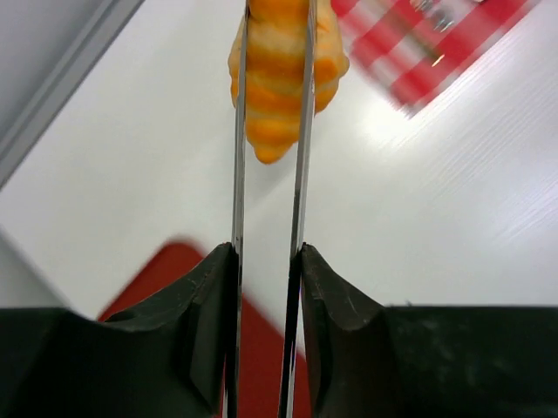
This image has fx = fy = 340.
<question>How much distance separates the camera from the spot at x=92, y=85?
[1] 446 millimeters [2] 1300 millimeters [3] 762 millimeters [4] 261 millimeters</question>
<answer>1</answer>
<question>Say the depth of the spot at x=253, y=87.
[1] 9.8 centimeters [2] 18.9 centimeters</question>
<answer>2</answer>
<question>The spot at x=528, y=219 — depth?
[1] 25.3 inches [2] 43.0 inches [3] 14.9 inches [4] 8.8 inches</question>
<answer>3</answer>
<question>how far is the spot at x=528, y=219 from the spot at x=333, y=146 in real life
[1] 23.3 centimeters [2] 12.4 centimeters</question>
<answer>1</answer>
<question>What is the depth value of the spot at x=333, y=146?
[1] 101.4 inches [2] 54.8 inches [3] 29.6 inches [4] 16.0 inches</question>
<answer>4</answer>
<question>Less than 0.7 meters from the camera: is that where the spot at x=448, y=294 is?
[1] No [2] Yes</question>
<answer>2</answer>
